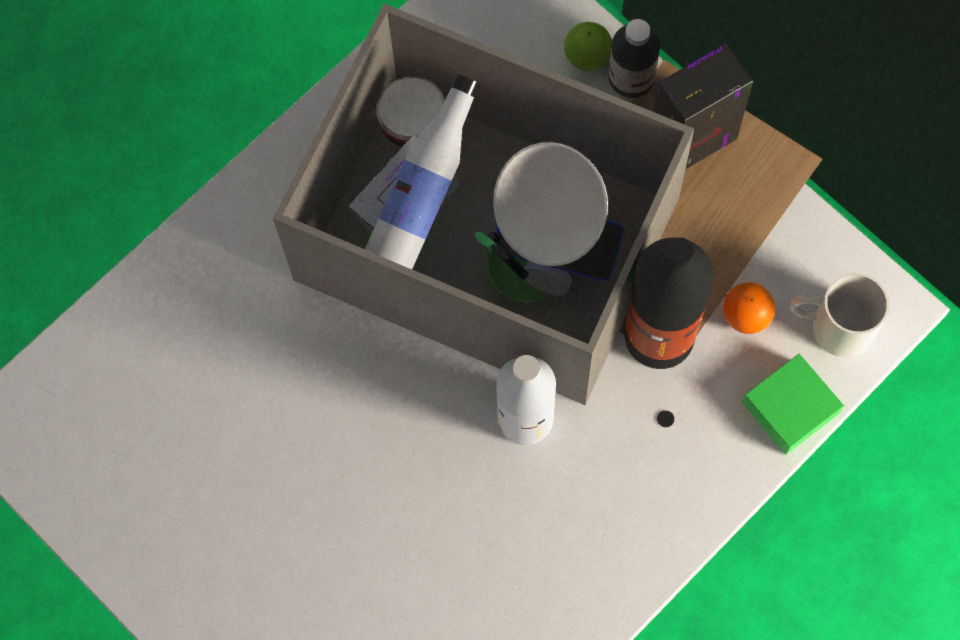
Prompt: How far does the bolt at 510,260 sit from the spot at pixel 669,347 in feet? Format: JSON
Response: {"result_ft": 0.7}

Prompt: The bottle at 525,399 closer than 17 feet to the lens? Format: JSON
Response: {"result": true}

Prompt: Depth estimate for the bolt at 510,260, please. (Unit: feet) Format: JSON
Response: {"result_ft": 7.5}

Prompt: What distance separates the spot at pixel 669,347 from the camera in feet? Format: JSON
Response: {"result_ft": 7.6}

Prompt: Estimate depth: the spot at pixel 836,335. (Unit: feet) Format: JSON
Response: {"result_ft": 7.6}

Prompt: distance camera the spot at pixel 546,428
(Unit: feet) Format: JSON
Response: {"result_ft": 7.6}

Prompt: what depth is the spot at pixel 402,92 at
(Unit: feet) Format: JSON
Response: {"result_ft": 7.7}

